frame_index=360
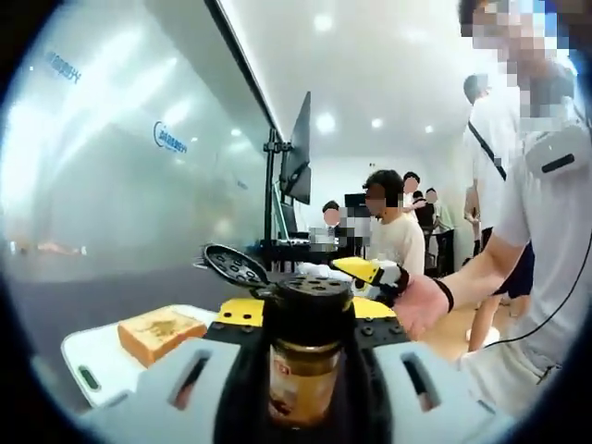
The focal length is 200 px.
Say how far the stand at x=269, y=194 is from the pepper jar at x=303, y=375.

0.96 metres

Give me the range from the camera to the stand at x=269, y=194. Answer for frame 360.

It's 1.00 metres away.

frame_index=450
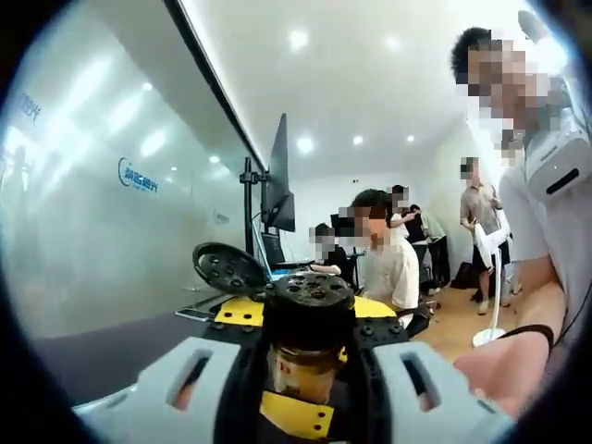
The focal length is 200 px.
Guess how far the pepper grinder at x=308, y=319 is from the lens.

Approximately 0.07 metres.

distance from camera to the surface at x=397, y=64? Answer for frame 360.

The surface at x=397, y=64 sits about 1.29 metres away.

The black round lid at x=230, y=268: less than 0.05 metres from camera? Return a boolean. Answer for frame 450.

false

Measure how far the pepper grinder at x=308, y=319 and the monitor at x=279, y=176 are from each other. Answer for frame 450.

It comes to 0.69 metres.

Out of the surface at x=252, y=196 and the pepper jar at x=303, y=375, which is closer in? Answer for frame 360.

The pepper jar at x=303, y=375 is closest.

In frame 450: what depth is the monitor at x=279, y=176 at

Estimated at 0.73 metres.

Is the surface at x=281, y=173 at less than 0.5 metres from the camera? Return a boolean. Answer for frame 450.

false

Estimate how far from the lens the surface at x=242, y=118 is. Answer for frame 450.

About 1.86 metres from the camera.

